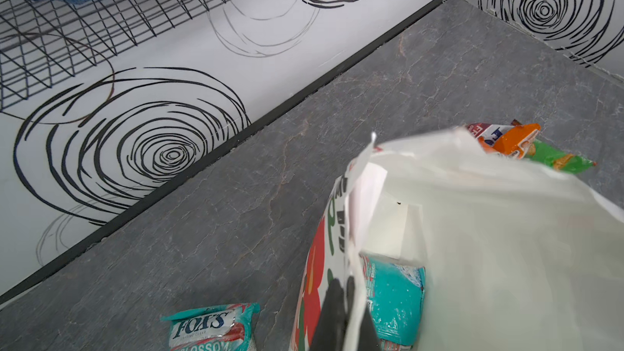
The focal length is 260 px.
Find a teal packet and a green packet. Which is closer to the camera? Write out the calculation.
Teal packet: pixel (211, 336), depth ≈ 29.8 cm
Green packet: pixel (544, 154), depth ≈ 36.3 cm
Depths: 29.8 < 36.3
Closer: teal packet
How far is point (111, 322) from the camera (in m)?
0.365
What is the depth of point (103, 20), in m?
0.303
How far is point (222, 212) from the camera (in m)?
0.428
